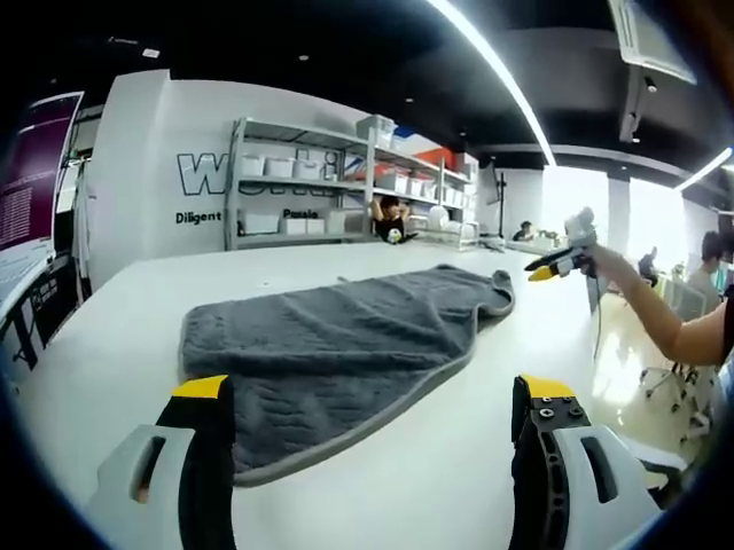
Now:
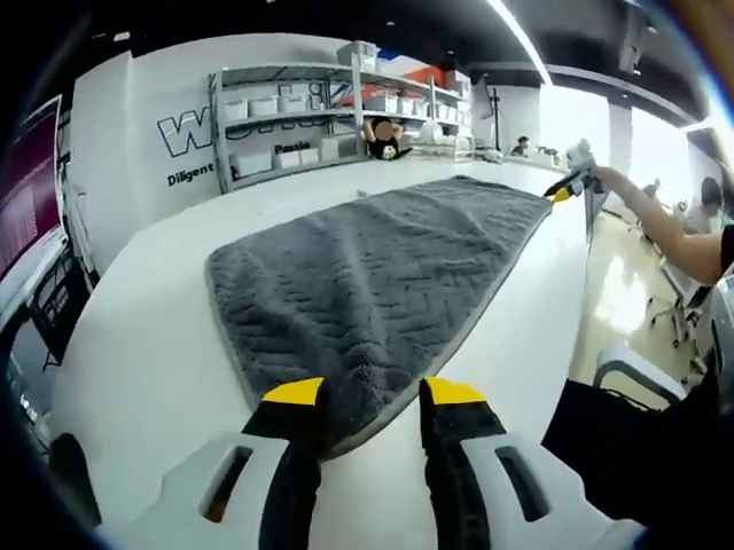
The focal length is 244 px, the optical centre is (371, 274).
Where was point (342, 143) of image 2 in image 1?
[349, 218]
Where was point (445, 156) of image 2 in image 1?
[450, 244]
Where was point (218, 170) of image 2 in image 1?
[225, 221]
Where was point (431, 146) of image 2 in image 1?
[437, 232]
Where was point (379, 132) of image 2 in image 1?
[386, 211]
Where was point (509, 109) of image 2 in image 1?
[514, 193]
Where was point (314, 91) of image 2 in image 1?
[330, 160]
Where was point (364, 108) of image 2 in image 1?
[374, 185]
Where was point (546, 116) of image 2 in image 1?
[548, 198]
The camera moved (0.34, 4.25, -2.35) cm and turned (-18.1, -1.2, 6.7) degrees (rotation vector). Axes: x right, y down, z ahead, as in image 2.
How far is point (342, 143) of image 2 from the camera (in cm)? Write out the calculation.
In image 1: (349, 218)
Lens distortion: too large to triangulate
Depth by eye: about 264.6 cm
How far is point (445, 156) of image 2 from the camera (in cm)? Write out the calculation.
In image 1: (450, 244)
Lens distortion: too large to triangulate
Depth by eye: about 127.3 cm
